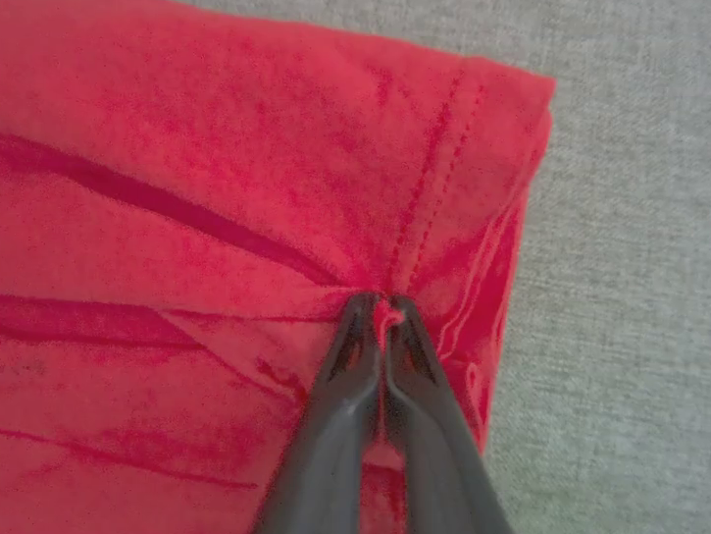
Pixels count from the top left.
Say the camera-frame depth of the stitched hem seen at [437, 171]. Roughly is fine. 0.09 m
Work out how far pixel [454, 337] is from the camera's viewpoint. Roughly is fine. 0.10 m
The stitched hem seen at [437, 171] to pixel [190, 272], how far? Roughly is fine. 0.05 m
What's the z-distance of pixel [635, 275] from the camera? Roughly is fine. 0.10 m
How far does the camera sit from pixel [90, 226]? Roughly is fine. 0.10 m
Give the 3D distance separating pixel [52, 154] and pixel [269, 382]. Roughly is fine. 0.07 m
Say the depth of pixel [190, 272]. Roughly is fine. 0.10 m
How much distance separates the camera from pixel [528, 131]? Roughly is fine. 0.09 m
